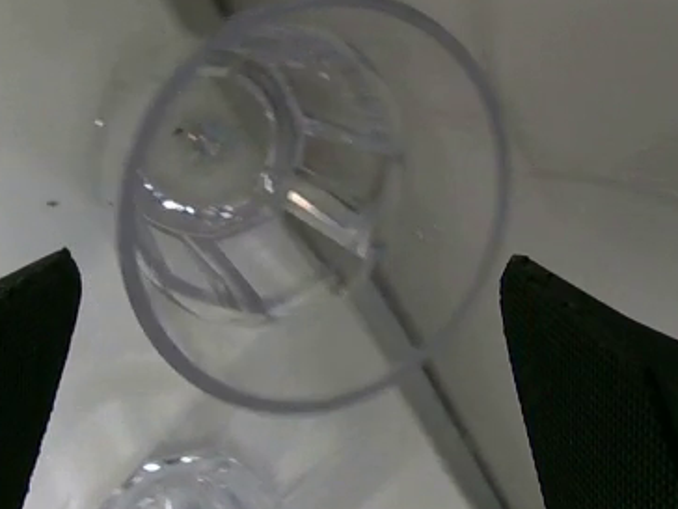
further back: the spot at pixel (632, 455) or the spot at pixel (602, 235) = spot at pixel (602, 235)
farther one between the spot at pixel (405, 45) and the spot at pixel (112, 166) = spot at pixel (112, 166)
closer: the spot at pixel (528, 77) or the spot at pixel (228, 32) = spot at pixel (528, 77)
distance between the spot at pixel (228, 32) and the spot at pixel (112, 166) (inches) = 2.0
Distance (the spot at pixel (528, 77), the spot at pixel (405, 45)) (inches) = 1.3
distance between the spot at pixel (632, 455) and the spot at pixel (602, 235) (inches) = 2.1
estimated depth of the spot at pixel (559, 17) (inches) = 4.3
